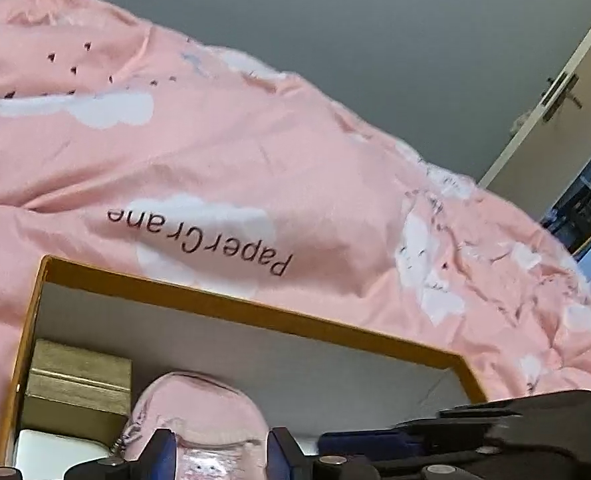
- Compare the depth of point (369, 225) and point (88, 147); which is closer to the camera?
= point (88, 147)
- Would you say point (580, 42) is behind point (490, 380), depth-wise, from the camera's view? Yes or no?
= yes
- In the actual world, point (578, 306) is how far from point (206, 383), in mm? Number only.
= 770
- How far are point (580, 42) and point (369, 225) from each other, in mm? Number only.
= 1982
